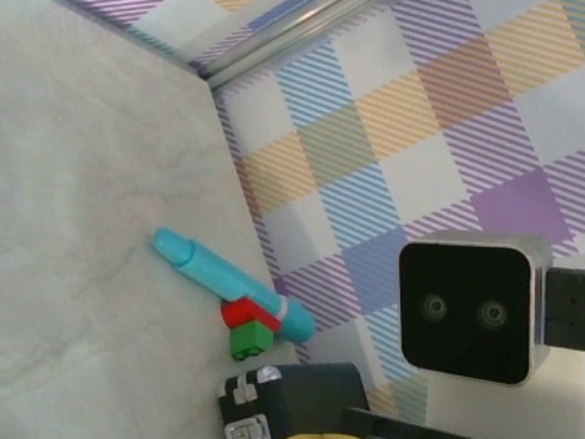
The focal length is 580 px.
Q1. How much extra distance from the camera does the spot at (x=370, y=237) have compared with the spot at (x=2, y=399)?
[a] 29 inches
[b] 16 inches
[c] 8 inches
A1. [b] 16 inches

Q2. How much extra distance from the camera does the spot at (x=244, y=144) have compared with the spot at (x=404, y=265)?
[a] 17 inches
[b] 25 inches
A2. [b] 25 inches

Q3. How much extra distance from the camera does the spot at (x=241, y=286) have compared with the spot at (x=53, y=142)?
[a] 8 inches
[b] 4 inches
A3. [b] 4 inches

Q4. camera to the spot at (x=201, y=314) distance pls
[a] 41 inches
[b] 22 inches
A4. [b] 22 inches

Q5. how far is it the spot at (x=244, y=144) to the spot at (x=370, y=237)
[a] 9 inches
[b] 5 inches
A5. [a] 9 inches

Q6. Checking: how far is the spot at (x=404, y=265) from the spot at (x=2, y=399)?
[a] 3 inches
[b] 23 inches
[c] 5 inches
[d] 11 inches
A6. [d] 11 inches

